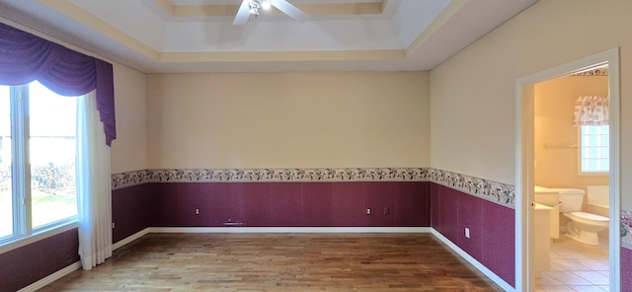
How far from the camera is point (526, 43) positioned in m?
2.50

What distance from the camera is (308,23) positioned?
3.67 meters

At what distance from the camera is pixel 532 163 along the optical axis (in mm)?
2572

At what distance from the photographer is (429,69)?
4496 millimetres

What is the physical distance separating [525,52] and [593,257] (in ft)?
9.63

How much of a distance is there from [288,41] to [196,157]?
243 cm

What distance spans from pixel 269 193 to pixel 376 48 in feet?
9.11

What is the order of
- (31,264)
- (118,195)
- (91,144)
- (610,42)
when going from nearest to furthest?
(610,42) < (31,264) < (91,144) < (118,195)

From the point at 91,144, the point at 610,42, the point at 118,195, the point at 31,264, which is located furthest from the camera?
the point at 118,195

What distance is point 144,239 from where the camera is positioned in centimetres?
438

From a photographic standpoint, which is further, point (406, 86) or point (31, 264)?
point (406, 86)

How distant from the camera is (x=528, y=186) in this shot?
2.56 meters

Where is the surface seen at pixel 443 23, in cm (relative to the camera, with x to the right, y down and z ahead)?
(126, -121, 277)

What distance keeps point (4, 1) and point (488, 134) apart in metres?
4.56

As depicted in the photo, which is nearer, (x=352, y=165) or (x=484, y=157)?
(x=484, y=157)

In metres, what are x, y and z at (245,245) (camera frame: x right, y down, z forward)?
(-1.02, 1.44, 4.07)

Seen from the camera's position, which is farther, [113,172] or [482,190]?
[113,172]

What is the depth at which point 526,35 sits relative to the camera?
2.49 metres

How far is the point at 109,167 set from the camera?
3.65 meters

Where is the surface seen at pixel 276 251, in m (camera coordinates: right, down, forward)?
(-0.53, 1.44, 3.85)

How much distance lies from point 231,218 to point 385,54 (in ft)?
11.5

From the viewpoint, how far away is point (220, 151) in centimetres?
465

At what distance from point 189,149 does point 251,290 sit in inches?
107
